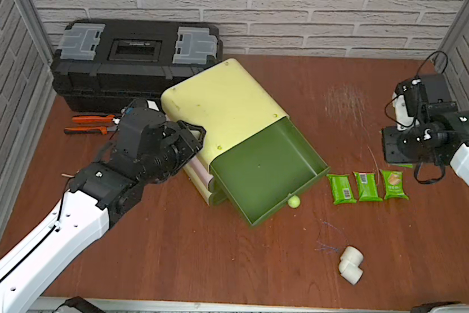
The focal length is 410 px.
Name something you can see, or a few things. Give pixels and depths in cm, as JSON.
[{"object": "black plastic toolbox", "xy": [97, 66], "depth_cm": 97.2}, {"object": "white plastic pipe elbow", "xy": [351, 259], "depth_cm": 83.6}]
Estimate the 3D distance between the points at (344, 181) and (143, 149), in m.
0.57
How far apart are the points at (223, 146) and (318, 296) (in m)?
0.36
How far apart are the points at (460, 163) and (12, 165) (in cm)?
101.1
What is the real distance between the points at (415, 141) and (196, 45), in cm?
56.2
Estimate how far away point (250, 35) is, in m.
1.21
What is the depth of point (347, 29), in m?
1.20
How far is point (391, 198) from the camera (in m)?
0.95
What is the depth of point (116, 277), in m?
0.84
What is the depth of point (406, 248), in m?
0.88
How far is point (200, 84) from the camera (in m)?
0.88
